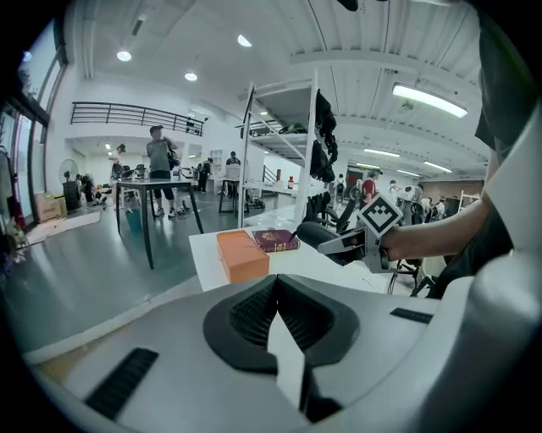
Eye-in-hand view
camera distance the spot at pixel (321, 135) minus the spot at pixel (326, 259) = 0.556m
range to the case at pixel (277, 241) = 0.618m
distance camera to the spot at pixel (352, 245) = 0.244m
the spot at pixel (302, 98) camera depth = 0.876m
